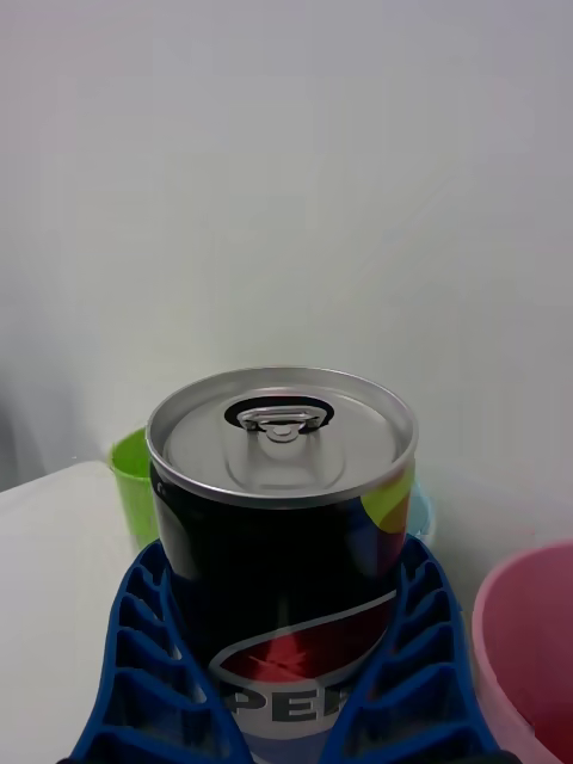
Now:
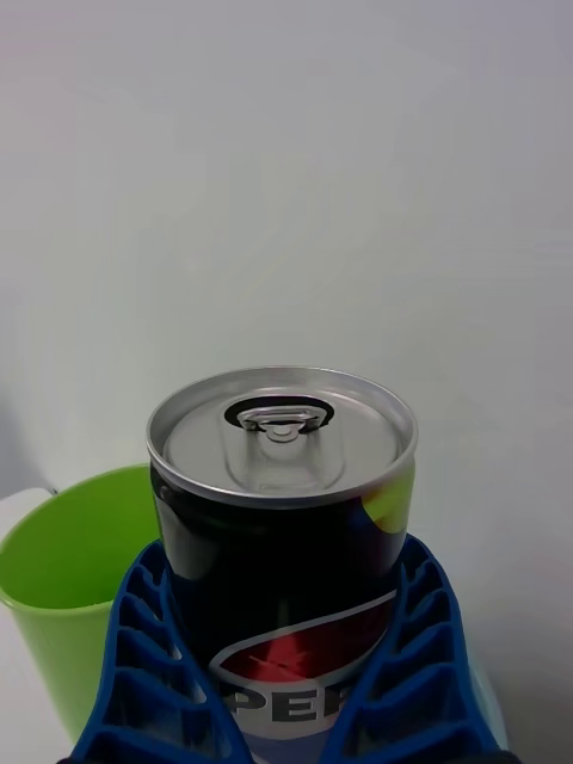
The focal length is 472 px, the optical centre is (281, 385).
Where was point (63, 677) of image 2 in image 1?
[154, 537]
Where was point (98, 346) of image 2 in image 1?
[172, 328]
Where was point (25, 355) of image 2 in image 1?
[104, 339]
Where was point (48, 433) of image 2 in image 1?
[115, 407]
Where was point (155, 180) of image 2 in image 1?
[233, 204]
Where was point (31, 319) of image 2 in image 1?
[115, 309]
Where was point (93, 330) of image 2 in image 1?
[170, 315]
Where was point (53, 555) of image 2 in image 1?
[140, 469]
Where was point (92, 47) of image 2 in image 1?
[197, 115]
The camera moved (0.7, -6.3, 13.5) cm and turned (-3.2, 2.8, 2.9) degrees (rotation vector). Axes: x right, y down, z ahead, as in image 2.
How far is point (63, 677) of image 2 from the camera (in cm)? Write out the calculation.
Match in image 1: (154, 537)
Lens distortion: small
Without the rotation = (154, 537) rotated by (3.2, -2.8, -2.9) degrees = (138, 517)
Disparity in y = 517 − 677 = -160 px
Pixels from centre = 517 − 385 = 132 px
Depth = (focal length × move down − pixels from centre × move ahead) ÷ disparity = (472 × (-6.3) − 132 × 13.5) ÷ (-160) = (-2973.6 − 1782) ÷ (-160) = -4755.6 ÷ (-160) = 29.7 cm
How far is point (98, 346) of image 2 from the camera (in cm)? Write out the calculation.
Match in image 1: (172, 328)
Lens distortion: small
Without the rotation = (172, 328) rotated by (3.2, -2.8, -2.9) degrees = (143, 306)
Disparity in x = 143 − 98 = 45 px
Pixels from centre = 143 − 281 = -138 px
Depth = (focal length × move right − pixels from centre × move ahead) ÷ disparity = (472 × 0.7 − (-138) × 13.5) ÷ 45 = (330.4 − (-1863)) ÷ 45 = 2193.4 ÷ 45 = 48.7 cm
